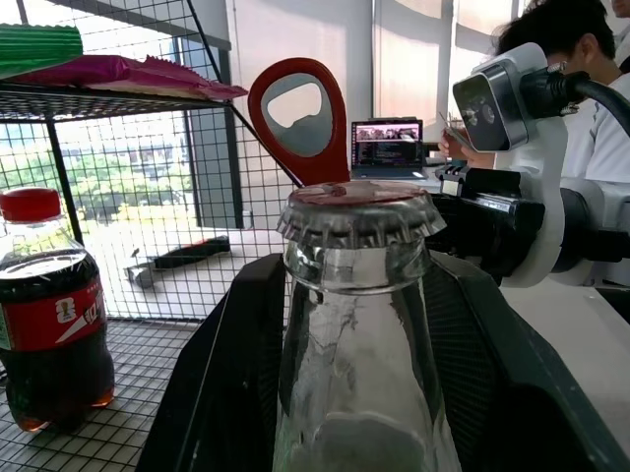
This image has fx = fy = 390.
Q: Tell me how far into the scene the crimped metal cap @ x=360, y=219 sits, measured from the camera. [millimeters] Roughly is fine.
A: 73 mm.
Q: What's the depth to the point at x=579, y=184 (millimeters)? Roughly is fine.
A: 205 mm.
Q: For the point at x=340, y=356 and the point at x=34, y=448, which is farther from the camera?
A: The point at x=34, y=448.
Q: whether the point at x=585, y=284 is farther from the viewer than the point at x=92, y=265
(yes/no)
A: No.
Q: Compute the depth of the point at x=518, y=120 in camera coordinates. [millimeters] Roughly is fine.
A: 182 mm.
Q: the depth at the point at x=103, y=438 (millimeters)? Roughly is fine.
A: 246 mm.
